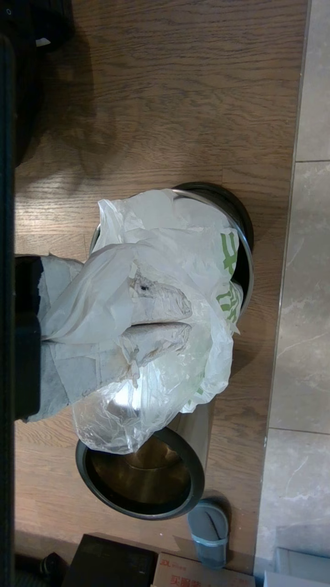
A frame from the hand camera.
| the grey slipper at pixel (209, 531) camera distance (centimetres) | 81 |
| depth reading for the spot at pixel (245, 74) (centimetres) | 54 |
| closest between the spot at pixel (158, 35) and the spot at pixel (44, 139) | spot at pixel (158, 35) |
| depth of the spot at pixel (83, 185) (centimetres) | 65 |
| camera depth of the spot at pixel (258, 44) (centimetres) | 52 |
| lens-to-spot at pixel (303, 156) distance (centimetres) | 56 |
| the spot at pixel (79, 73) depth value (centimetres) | 58 |
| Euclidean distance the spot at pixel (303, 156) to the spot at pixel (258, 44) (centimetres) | 21 |
